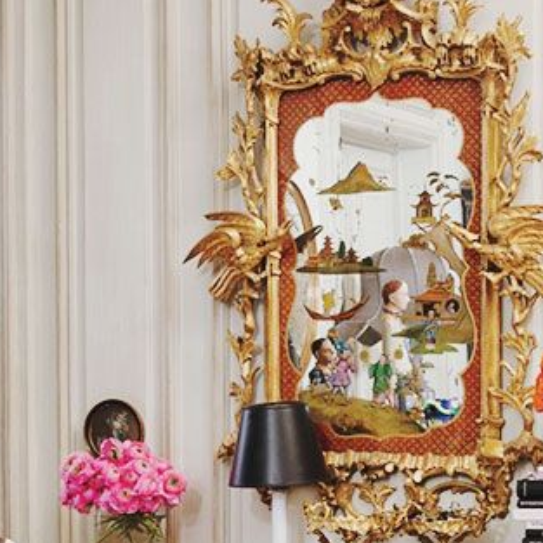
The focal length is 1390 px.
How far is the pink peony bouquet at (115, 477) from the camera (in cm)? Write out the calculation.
Opposite edges: (59, 477), (185, 478)
Physical size ≈ 33.9 cm
Apparent size = √((185 - 59)² + (478 - 477)²) = 126 px
Depth = focal length · physical size / apparent size = 1390 · 33.9 / 126 = 374.0 cm
